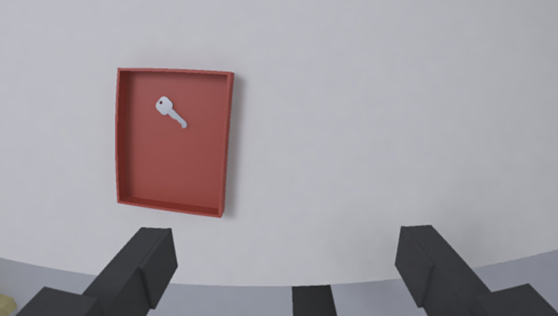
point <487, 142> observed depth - 35.1 cm
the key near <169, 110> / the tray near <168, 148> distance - 4.5 cm
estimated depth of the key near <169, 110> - 34.4 cm
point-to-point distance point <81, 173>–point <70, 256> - 14.9 cm
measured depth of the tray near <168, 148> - 35.7 cm
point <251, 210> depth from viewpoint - 37.5 cm
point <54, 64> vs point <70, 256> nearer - Point <54, 64>
